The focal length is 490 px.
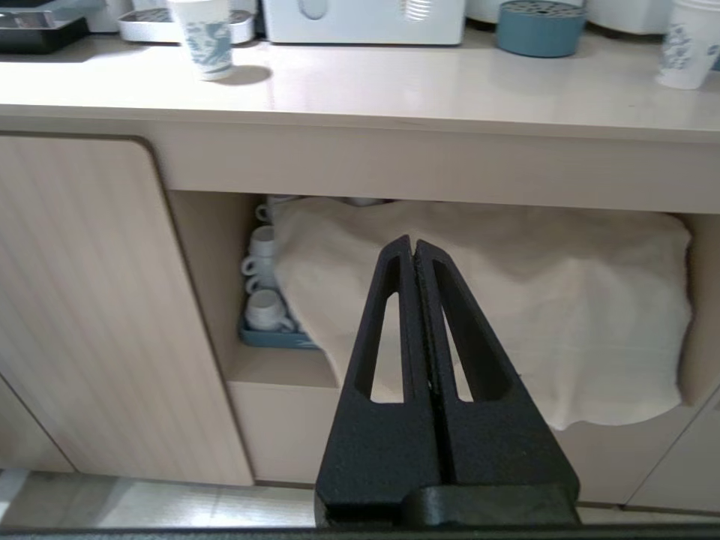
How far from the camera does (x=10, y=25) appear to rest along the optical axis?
0.64 metres

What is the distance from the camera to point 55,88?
58.0 cm

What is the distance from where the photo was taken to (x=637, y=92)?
57.2cm

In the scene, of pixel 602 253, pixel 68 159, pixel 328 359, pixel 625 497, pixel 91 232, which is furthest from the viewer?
pixel 625 497

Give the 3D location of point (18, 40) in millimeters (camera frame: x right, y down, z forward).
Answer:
(-454, -305, 661)

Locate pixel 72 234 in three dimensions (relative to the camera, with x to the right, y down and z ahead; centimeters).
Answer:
(-37.6, -4.7, 64.7)

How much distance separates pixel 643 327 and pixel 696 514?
544 mm

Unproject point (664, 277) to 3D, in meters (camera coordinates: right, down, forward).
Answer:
(0.504, 0.013, 0.794)

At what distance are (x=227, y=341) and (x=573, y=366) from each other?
0.59m

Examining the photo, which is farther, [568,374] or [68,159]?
[568,374]

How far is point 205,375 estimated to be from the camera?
2.719ft

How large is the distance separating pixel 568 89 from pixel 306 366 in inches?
23.73

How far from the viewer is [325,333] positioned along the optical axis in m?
0.84

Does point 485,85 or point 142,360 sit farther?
point 142,360

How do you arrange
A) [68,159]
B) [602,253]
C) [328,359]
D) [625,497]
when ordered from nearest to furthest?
1. [68,159]
2. [602,253]
3. [328,359]
4. [625,497]

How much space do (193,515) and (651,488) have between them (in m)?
0.98

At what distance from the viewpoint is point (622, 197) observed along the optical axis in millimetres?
559

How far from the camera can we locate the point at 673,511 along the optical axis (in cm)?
103.4

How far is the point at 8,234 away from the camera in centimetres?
65.9

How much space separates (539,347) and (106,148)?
689mm

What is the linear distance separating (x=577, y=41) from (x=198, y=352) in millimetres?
727

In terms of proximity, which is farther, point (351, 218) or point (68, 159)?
point (351, 218)

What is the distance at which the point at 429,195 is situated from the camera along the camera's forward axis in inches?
22.82
